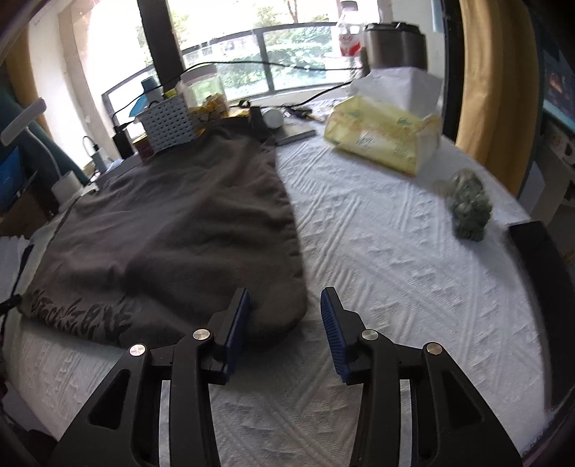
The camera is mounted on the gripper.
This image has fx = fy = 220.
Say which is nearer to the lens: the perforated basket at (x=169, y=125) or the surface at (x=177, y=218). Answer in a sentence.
The surface at (x=177, y=218) is the nearer one.
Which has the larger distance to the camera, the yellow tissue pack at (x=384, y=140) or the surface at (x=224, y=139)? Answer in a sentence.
That's the surface at (x=224, y=139).
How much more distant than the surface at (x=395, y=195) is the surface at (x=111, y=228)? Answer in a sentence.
The surface at (x=111, y=228) sits 39 mm further back.
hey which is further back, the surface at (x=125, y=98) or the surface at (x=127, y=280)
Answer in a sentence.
The surface at (x=125, y=98) is farther.
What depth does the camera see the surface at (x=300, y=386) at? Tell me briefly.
Close to 94 mm.
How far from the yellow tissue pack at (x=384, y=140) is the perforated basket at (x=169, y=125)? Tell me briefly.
Straight line: 332 mm.
